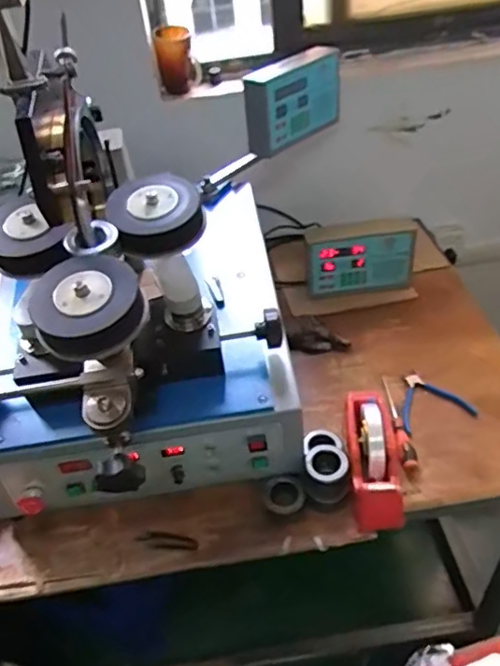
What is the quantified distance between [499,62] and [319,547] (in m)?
1.080

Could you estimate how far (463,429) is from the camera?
100.4cm

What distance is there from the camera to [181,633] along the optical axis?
132.2cm

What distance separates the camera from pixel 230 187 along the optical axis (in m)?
1.180

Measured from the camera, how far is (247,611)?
1.348 meters

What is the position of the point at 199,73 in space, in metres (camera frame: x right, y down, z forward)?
(-0.108, -0.554, 1.234)

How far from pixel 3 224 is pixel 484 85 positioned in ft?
3.511

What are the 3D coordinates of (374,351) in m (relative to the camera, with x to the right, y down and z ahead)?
(0.245, 0.037, 1.149)

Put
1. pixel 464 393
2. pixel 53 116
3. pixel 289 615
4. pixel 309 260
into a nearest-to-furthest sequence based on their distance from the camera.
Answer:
pixel 53 116 < pixel 464 393 < pixel 309 260 < pixel 289 615

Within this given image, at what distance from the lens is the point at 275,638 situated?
1.345m

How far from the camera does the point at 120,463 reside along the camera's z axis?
708 millimetres

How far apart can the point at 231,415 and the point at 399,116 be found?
865 millimetres

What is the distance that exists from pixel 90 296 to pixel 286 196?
82.1 cm

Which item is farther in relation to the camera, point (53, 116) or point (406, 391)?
point (406, 391)

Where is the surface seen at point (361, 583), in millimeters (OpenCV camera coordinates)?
(264, 595, 1382)

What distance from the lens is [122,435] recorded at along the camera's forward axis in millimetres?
758

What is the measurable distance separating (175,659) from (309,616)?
323 mm

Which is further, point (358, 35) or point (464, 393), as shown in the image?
point (358, 35)

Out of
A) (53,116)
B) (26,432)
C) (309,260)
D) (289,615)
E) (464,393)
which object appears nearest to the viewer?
(53,116)

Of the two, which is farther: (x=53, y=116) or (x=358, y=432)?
(x=358, y=432)

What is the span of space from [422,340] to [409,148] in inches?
19.73

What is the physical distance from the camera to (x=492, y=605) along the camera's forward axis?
1244mm

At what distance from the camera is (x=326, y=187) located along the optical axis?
141.0cm
